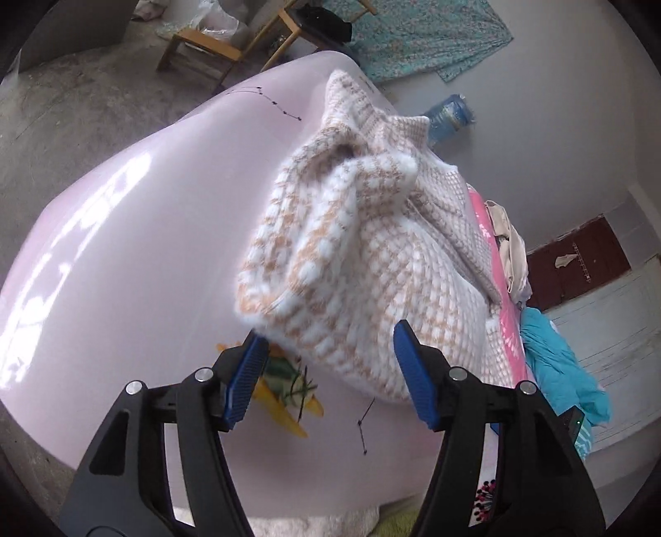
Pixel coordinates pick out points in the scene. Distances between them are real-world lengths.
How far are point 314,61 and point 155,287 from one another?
41.9 cm

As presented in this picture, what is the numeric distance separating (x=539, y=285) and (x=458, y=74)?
8.433ft

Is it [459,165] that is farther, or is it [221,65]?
[459,165]

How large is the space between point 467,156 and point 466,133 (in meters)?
0.22

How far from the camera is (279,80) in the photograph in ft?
0.70

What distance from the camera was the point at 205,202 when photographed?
12.0 cm

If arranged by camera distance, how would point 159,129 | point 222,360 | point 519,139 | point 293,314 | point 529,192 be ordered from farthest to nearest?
point 529,192 > point 519,139 > point 159,129 > point 293,314 > point 222,360

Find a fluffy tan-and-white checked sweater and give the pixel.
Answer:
(364, 264)

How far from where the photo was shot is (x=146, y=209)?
9.7 centimetres

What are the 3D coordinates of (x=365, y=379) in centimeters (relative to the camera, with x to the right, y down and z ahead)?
(1.9, 6.5, 13.2)

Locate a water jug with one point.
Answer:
(448, 118)

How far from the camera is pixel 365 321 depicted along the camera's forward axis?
0.14 metres

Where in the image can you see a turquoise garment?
[558,364]

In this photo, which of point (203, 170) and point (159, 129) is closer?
point (203, 170)

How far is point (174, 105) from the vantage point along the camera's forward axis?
2.056 feet

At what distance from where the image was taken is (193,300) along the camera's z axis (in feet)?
0.34

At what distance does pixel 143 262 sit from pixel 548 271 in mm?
3529

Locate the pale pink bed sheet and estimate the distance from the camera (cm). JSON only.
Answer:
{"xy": [136, 231], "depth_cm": 9.2}

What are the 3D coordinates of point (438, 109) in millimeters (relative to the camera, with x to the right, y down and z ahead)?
(741, -1074, 1410)

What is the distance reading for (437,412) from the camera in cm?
6.2

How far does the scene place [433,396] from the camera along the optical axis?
68mm
